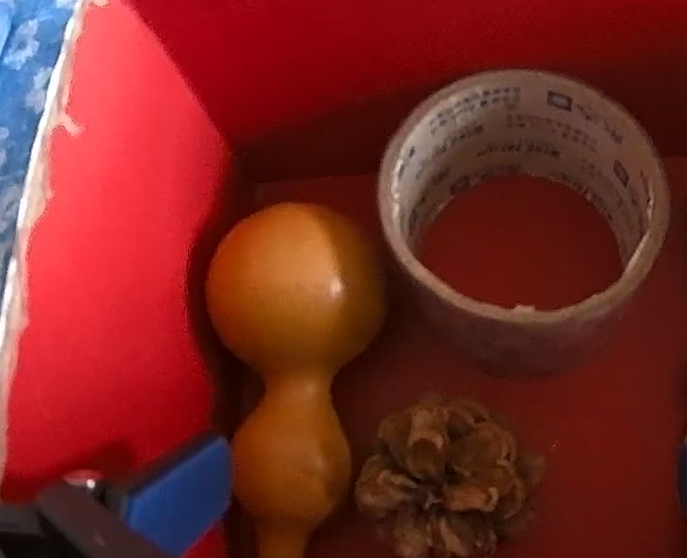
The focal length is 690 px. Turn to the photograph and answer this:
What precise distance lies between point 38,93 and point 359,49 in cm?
24.3

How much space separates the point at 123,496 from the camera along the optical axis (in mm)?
100

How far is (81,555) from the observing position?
0.254ft

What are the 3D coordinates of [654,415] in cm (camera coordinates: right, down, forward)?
(10.0, 4.5, 20.5)

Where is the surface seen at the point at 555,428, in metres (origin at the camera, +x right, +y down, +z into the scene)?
(0.068, 0.049, 0.211)

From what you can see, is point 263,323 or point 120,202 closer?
point 120,202

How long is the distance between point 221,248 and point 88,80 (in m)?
0.07

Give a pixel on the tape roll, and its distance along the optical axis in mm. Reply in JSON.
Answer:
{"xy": [524, 232], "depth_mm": 239}

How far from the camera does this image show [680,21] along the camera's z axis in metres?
0.17

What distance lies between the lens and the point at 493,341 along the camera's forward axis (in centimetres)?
18.7

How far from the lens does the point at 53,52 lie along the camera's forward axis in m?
0.36

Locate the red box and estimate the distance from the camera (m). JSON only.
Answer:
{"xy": [144, 177], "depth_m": 0.181}

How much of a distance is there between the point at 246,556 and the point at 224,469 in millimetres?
90

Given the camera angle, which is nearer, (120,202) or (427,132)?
(120,202)

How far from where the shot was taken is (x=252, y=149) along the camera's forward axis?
0.803 ft

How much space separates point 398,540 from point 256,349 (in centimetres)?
6.8

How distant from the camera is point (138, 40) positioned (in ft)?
0.58

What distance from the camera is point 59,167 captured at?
142 millimetres

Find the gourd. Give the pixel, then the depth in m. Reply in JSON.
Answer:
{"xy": [293, 362], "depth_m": 0.201}

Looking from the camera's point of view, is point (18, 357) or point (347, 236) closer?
point (18, 357)

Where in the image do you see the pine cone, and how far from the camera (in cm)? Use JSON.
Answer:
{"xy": [447, 477], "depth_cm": 18.0}
